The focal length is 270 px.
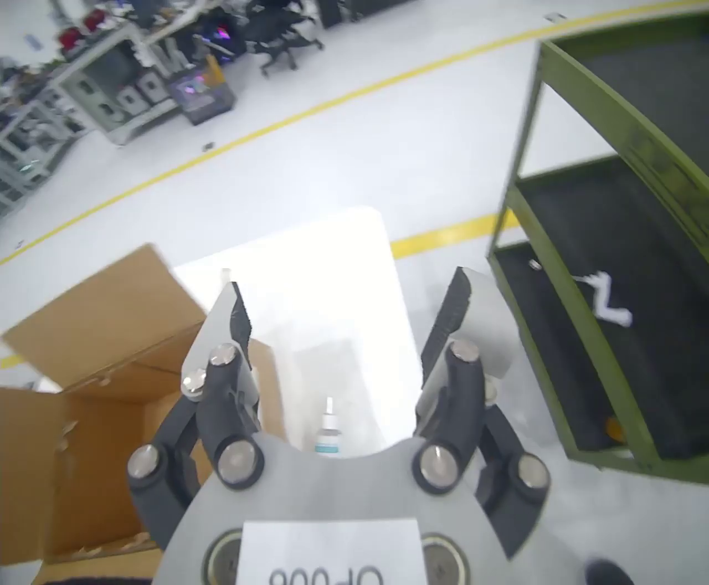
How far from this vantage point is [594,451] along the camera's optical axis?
638mm

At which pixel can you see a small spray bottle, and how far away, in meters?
(329, 425), 0.401 meters

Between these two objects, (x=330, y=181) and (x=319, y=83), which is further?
(x=319, y=83)

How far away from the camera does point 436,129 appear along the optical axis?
1.515 m

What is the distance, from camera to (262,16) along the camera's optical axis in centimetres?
219.3

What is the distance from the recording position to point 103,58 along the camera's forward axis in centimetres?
238.0

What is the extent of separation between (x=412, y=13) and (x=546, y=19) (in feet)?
3.728

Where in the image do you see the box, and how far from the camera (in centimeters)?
[101, 332], 36.3 centimeters

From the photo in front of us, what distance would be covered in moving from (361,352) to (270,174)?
1673mm

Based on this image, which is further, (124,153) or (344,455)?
(124,153)

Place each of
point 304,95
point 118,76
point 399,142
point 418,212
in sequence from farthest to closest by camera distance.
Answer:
point 118,76 > point 304,95 > point 399,142 > point 418,212

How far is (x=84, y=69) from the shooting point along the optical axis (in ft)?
7.494

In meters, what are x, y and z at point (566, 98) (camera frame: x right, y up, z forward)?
(0.348, 0.289, 0.380)

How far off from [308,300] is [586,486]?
96.3 cm

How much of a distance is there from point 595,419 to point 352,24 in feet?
11.437

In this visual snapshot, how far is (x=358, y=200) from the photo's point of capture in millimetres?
1452

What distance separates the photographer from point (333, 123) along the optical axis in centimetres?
183.4

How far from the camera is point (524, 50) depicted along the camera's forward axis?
5.278 feet

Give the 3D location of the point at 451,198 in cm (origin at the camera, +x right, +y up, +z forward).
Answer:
(51.6, 41.4, 128.2)
